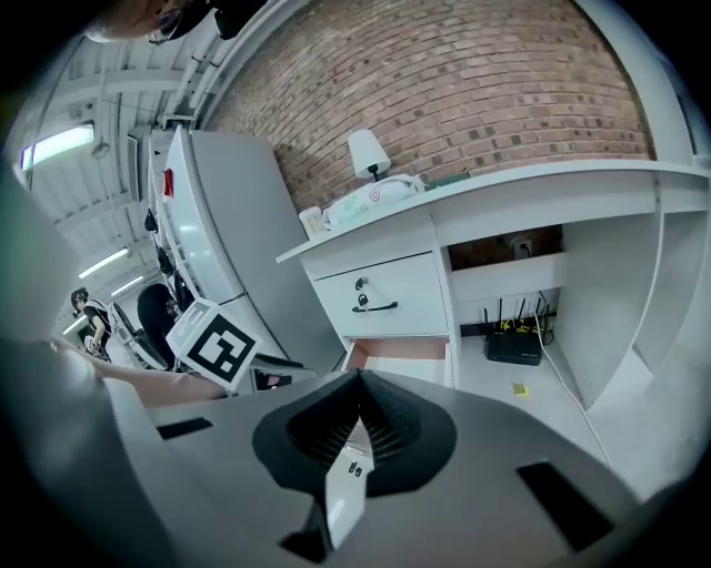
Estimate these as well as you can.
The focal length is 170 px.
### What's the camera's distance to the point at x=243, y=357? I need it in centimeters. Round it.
14

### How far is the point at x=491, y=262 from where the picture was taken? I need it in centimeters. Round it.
70

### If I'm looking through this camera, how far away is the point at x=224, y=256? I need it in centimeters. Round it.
59

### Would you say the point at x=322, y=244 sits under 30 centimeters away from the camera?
nope

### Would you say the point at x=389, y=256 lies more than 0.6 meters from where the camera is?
nope

